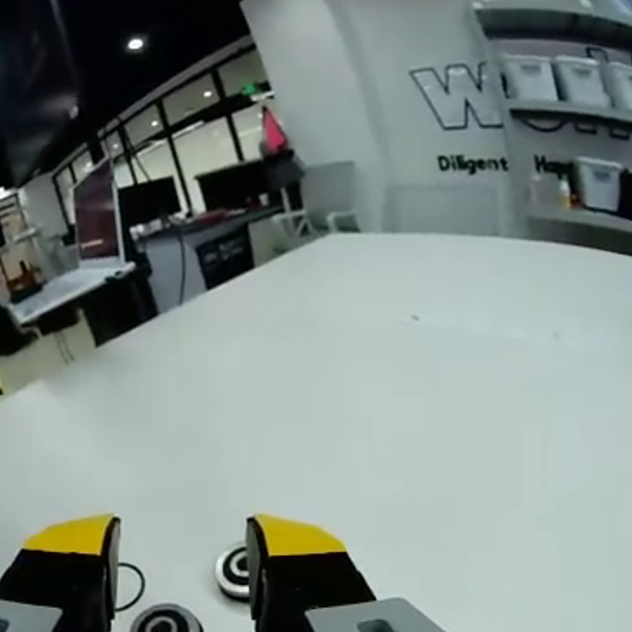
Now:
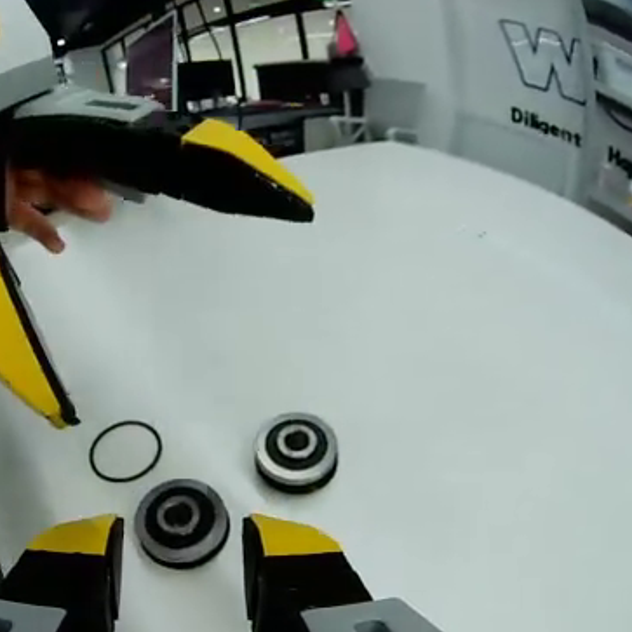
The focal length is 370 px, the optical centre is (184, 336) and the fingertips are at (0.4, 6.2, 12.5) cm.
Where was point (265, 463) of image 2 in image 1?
[225, 585]
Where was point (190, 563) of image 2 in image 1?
out of view
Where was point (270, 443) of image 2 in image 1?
[226, 568]
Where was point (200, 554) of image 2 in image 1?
out of view
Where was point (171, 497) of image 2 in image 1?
[155, 618]
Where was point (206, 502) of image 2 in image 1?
[181, 620]
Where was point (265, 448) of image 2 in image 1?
[223, 573]
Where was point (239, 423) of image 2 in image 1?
[204, 551]
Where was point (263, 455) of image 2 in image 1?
[222, 578]
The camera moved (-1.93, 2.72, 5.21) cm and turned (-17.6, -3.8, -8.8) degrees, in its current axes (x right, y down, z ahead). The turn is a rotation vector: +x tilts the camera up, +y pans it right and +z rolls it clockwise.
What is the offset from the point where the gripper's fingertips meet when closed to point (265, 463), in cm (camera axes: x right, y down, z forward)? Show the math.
Same point in image 1: (225, 585)
Lens distortion: too large to triangulate
Depth by eye ≈ 16.3 cm
Right of the camera ≈ 3.8 cm
Down from the camera ≈ 6.0 cm
From the fingertips = (right, down, depth) - fingertips = (3.8, 6.0, 16.3) - (0.4, 6.2, 12.5) = (3.4, -0.2, 3.8) cm
Between the fingers? no
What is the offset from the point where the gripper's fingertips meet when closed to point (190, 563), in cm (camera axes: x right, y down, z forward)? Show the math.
Same point in image 1: out of view, so can't triangulate
Depth by eye ≈ 14.0 cm
Right of the camera ≈ 0.3 cm
Down from the camera ≈ 9.9 cm
From the fingertips = (right, down, depth) - fingertips = (0.3, 9.9, 14.0) - (0.4, 6.2, 12.5) = (-0.1, 3.7, 1.5) cm
Between the fingers? no
